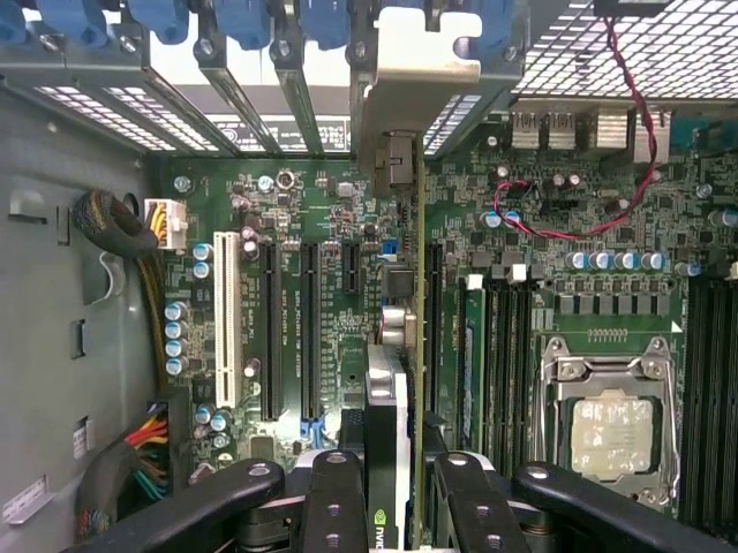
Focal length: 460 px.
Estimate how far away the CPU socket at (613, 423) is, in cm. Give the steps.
True size ≈ 7.5 cm
Edge pixels: (536, 422), (675, 424)
Size in pixels = √((675 - 536)² + (424 - 422)²) = 139 px
Distance = focal length × true size / size in pixels = 460 × 7.5 / 139 = 24.8 cm
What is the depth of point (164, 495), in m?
0.212
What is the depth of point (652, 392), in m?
0.237
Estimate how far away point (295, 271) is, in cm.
23.2
